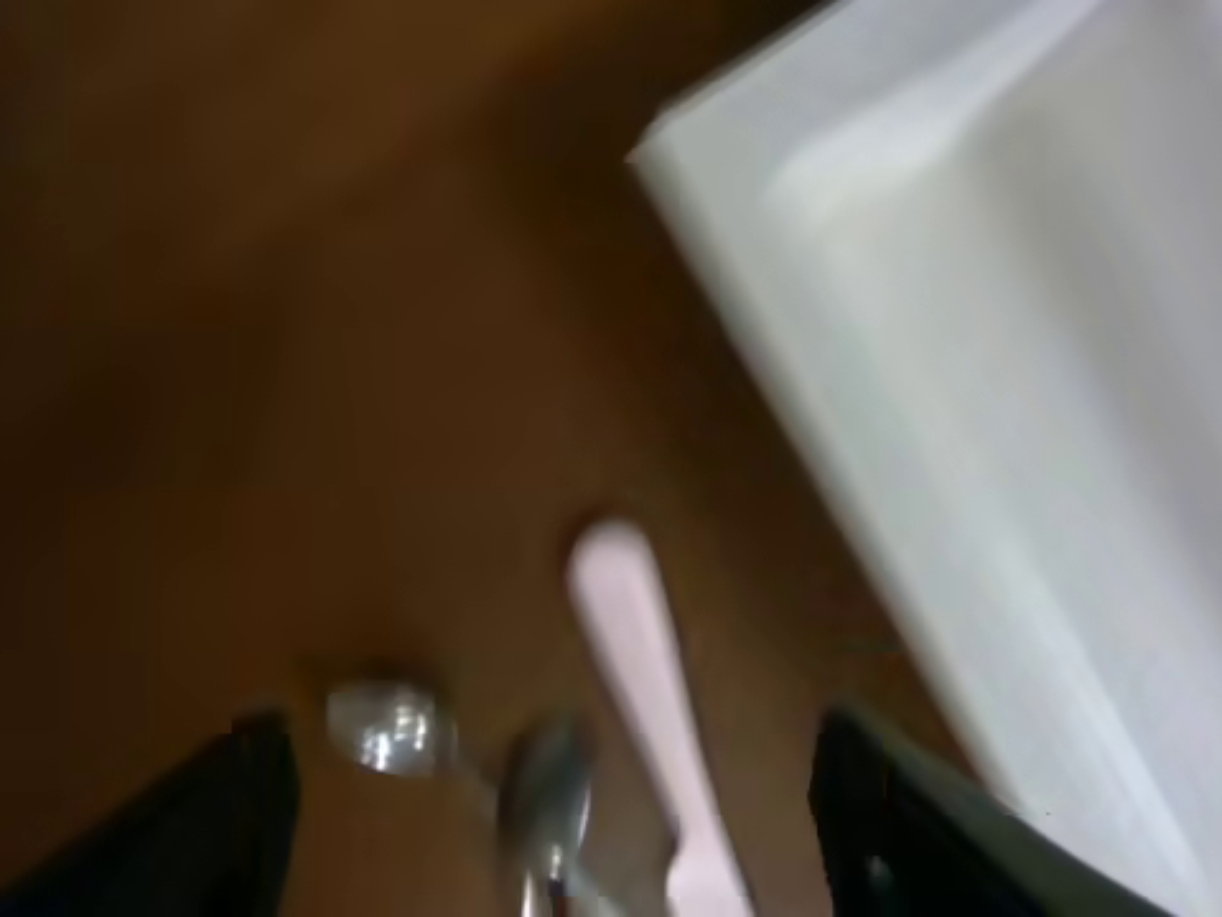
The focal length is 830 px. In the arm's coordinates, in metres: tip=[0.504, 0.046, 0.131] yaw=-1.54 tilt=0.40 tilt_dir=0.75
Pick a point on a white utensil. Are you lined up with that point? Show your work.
White utensil: pixel (617, 589)
Going straight down, the gripper lands at: (694, 510)
Error right in the picture ≈ -0.021 m
Error up in the picture ≈ -0.024 m
Picture right, in the arm's axes = (cos(yaw), sin(yaw)) = (cos(-1.54), sin(-1.54)) = (0.031, -1.000)
Picture up, in the arm's axes = (-sin(yaw), cos(yaw)) = (1.000, 0.031)
Move = error right * picture right + error up * picture up = -0.021 * (0.031, -1.000) + (-0.024) * (1.000, 0.031) = (-0.025, 0.020) m
Target = tip + move = (0.504, 0.046) + (-0.025, 0.020) = (0.479, 0.066) m
Distance to move = sqrt((-0.025)^2 + 0.020^2) = 0.032 m
Lined up (within 0.02 m)? 0.032 >= 0.02, so no
